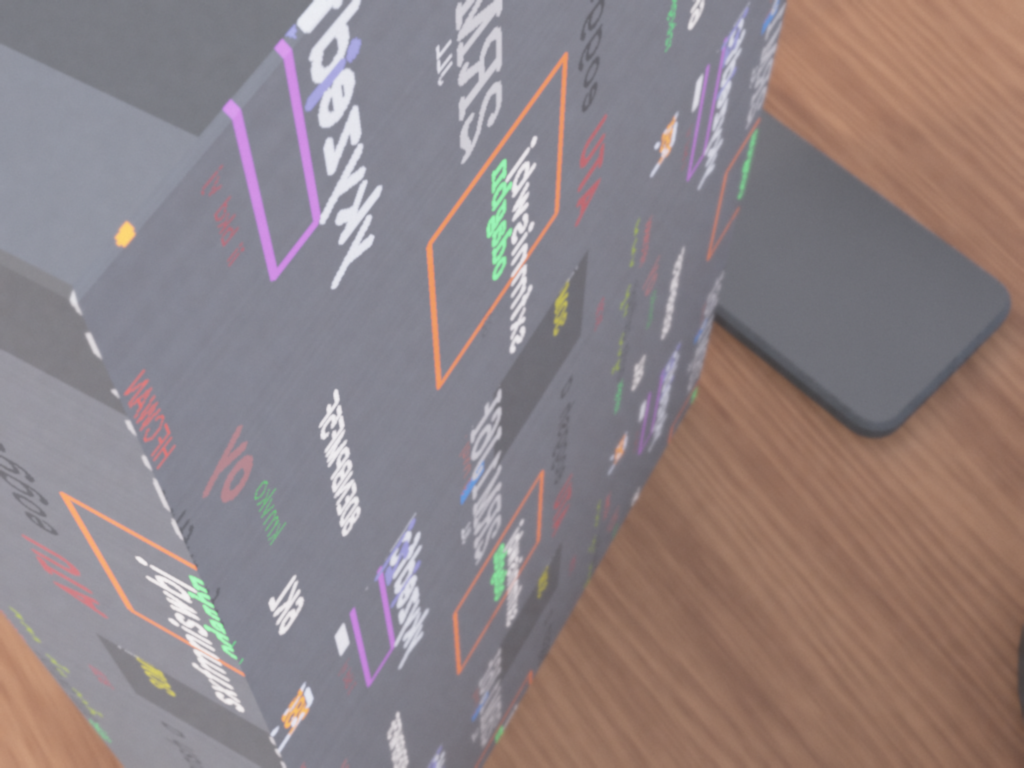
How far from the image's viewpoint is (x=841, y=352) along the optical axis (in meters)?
0.447

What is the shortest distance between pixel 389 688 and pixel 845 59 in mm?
337

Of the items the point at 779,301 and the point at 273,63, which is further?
the point at 779,301

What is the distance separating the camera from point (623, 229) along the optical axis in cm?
26.2

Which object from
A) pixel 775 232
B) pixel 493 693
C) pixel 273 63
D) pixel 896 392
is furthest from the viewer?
pixel 775 232

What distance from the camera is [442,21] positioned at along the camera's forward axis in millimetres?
149

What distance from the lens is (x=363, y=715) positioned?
0.813 feet

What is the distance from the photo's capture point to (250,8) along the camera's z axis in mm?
124

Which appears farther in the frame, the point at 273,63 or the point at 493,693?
the point at 493,693

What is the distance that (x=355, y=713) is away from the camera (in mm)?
242

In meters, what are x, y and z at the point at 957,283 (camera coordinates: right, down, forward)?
(0.137, -0.031, 0.460)

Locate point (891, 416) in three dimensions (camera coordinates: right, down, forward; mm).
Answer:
(111, 10, 436)

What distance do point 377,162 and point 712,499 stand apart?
0.296 metres

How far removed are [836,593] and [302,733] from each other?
0.765ft

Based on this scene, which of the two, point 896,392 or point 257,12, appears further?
point 896,392

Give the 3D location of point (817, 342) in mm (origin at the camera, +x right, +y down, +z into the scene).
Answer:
(92, -12, 449)

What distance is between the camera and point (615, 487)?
0.385 m

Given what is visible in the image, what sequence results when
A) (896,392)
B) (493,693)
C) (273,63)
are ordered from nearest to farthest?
(273,63) < (493,693) < (896,392)

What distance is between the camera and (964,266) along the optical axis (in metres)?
0.463

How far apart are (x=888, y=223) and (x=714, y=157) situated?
18.0 cm

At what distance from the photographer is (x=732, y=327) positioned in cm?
45.4

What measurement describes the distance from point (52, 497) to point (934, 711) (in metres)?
0.299

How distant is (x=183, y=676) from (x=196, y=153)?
0.349 ft
